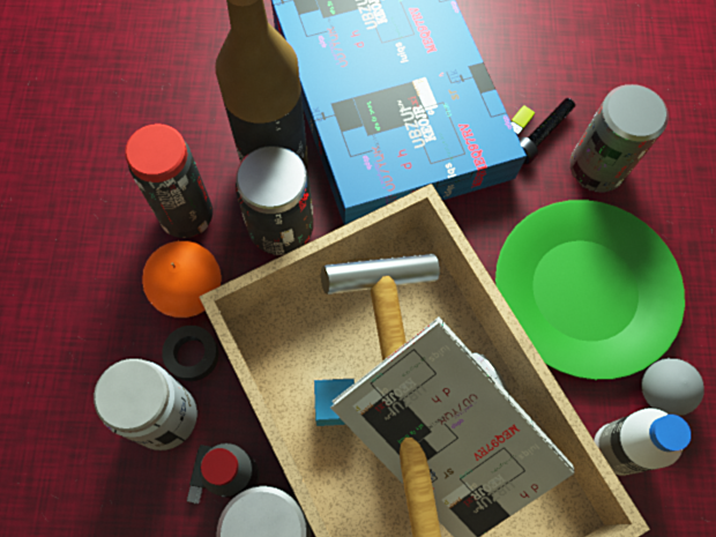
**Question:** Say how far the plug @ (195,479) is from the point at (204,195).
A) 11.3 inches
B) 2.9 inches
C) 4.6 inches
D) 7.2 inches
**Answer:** A

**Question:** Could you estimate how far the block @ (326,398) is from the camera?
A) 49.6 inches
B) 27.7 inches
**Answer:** B

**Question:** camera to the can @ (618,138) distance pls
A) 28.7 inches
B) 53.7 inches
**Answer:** A

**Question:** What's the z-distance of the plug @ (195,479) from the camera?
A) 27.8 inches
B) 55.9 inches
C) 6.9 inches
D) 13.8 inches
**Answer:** A

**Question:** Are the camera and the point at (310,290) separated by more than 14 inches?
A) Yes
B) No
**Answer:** A

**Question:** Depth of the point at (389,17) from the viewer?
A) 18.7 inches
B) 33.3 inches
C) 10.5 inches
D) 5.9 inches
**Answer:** B

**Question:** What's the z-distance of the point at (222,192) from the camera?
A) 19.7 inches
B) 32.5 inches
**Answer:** B

